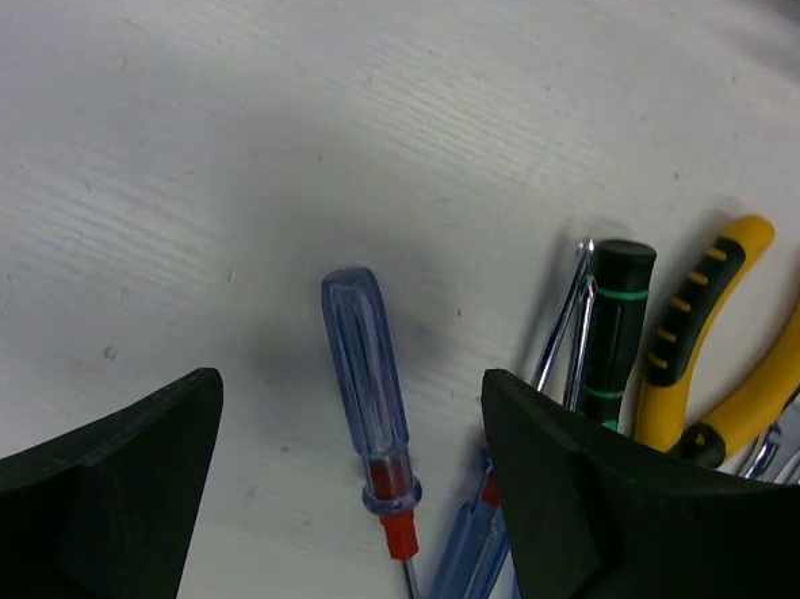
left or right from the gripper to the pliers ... right
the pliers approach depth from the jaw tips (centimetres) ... 0.9
